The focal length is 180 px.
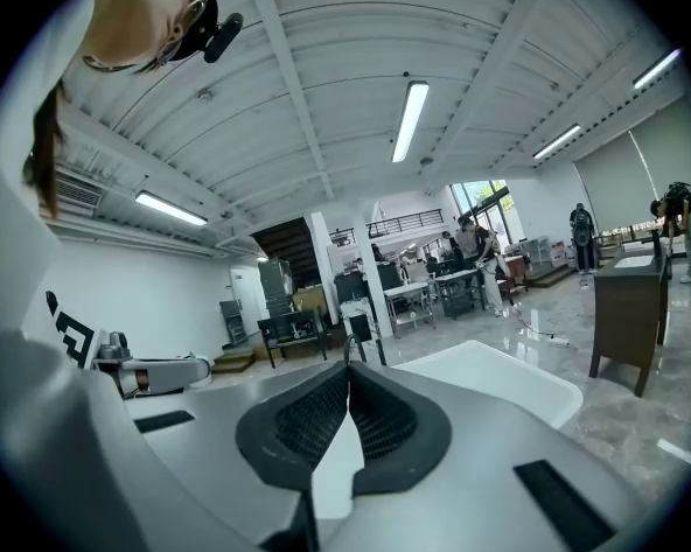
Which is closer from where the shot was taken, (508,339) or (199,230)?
(508,339)

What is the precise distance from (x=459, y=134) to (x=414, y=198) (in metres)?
4.19

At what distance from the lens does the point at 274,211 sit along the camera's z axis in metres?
3.22

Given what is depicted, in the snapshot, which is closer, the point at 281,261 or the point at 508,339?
the point at 508,339

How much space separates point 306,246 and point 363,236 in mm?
1652

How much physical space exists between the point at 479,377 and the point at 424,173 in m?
3.60

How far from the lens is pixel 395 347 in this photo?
2.46 metres

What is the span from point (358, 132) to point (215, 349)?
4815 millimetres

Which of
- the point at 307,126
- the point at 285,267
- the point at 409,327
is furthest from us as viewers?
the point at 285,267

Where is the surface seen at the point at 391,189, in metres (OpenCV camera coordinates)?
(0.895, -1.694, 3.175)

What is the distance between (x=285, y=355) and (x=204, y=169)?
10.694 ft

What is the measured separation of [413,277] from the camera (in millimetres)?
3620

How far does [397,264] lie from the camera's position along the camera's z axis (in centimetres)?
356.0

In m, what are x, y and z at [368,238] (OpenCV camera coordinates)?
(0.409, -0.674, 3.113)

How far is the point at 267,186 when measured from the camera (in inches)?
98.98

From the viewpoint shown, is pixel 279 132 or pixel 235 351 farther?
pixel 235 351

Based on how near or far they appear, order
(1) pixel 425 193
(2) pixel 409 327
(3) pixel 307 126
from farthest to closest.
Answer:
1. (1) pixel 425 193
2. (2) pixel 409 327
3. (3) pixel 307 126

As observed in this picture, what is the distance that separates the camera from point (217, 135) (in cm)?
132.5

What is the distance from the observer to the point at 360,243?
3114mm

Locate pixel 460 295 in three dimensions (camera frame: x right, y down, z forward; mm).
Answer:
(2193, 382, 2989)

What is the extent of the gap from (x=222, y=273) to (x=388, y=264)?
4178 millimetres

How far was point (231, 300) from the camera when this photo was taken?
4265 millimetres

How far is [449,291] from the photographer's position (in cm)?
289.2
